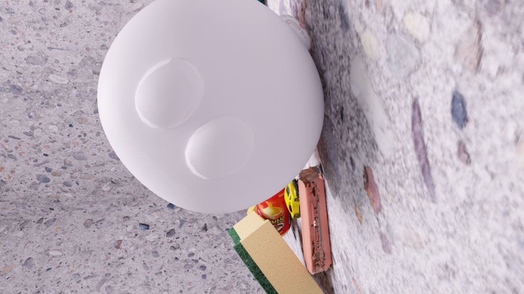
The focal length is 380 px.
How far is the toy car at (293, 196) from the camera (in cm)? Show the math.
Endpoints: (293, 179), (297, 218)
Actual size ≈ 7.9 cm
Apparent size = √((297 − 293)² + (218 − 179)²) = 39 px
Distance from the camera = focal length × actual size / apparent size = 380 × 7.9 / 39 = 77.0 cm
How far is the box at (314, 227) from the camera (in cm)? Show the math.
Endpoints: (309, 166), (320, 272)
Actual size ≈ 16.5 cm
Apparent size = √((320 − 309)² + (272 − 166)²) = 107 px
Distance from the camera = focal length × actual size / apparent size = 380 × 16.5 / 107 = 58.6 cm
